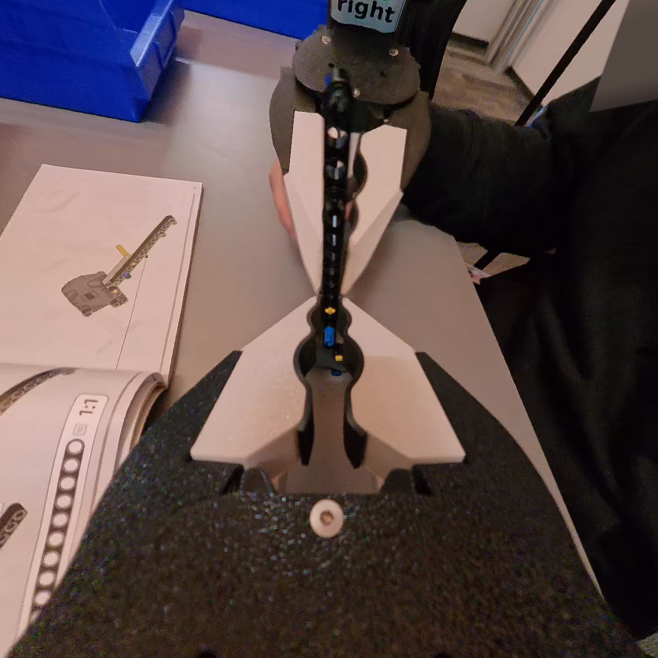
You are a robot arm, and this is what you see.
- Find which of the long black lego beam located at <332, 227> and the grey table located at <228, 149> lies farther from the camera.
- The grey table.
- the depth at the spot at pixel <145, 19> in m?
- 0.343 m.
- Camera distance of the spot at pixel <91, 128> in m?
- 0.269 m.
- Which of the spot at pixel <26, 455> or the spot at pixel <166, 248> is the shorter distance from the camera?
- The spot at pixel <26, 455>.
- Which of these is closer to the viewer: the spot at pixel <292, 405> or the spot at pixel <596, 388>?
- The spot at pixel <292, 405>.
